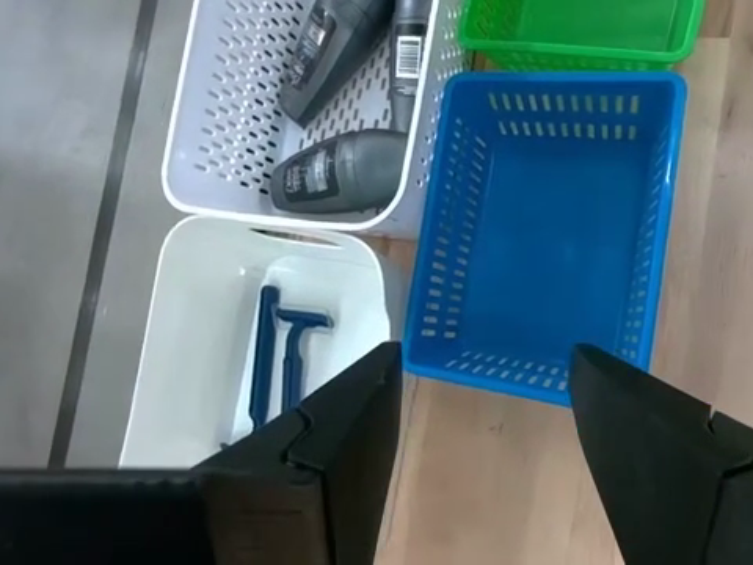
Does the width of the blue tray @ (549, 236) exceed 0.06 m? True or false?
True
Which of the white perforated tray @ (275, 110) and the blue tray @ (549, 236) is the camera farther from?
The white perforated tray
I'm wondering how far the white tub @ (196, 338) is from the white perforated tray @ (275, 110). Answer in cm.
15.8 cm
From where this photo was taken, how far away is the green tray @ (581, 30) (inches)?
11.5 in
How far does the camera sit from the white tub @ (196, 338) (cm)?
30.4 cm
